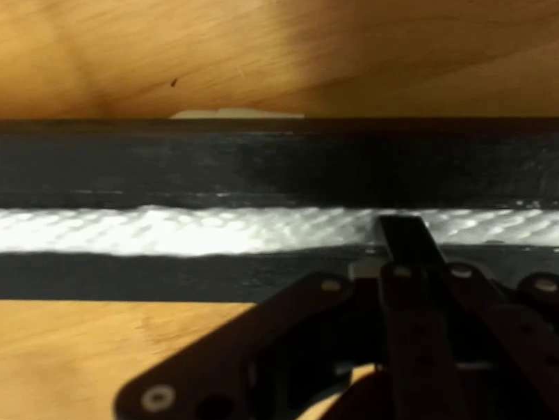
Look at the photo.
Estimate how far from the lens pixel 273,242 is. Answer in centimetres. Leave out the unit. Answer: 17.6
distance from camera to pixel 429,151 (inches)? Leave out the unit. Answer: 6.1
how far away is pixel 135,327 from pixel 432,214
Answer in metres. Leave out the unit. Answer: 0.180
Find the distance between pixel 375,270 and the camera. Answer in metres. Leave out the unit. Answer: 0.149
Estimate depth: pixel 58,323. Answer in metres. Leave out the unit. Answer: 0.282
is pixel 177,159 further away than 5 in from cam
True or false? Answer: true
